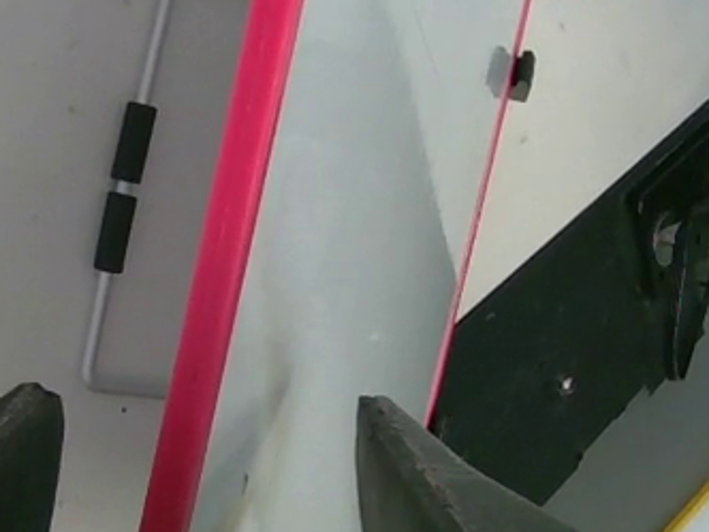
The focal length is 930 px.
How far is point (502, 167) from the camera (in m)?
0.427
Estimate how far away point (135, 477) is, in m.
0.340
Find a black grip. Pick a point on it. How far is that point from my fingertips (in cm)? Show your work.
Where the fingertips would meet: pixel (202, 411), depth ≈ 14.9 cm
Black grip: pixel (122, 204), depth ≈ 31.1 cm
Ahead = object depth - fingertip depth = 31.1 - 14.9 = 16.2 cm
Right of the fingertips ≈ -3.2 cm
Down from the fingertips ≈ -5.1 cm
Straight-line distance = √(ahead² + right² + down²) = √(16.2² + (-3.2)² + (-5.1)²) = 17.3 cm
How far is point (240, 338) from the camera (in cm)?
12.7
